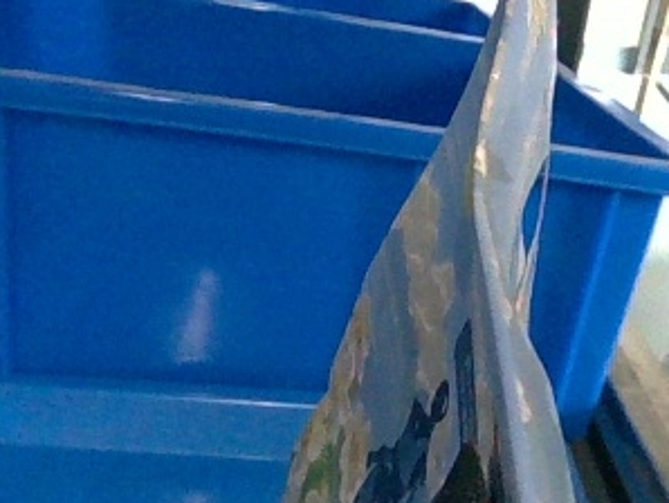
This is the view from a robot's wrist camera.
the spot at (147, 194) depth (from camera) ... 42.9cm
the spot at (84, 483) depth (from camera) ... 43.5cm
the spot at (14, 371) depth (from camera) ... 46.6cm
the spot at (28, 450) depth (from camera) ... 45.3cm
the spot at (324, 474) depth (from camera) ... 17.9cm
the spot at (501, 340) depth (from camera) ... 9.2cm
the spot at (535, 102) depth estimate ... 12.8cm
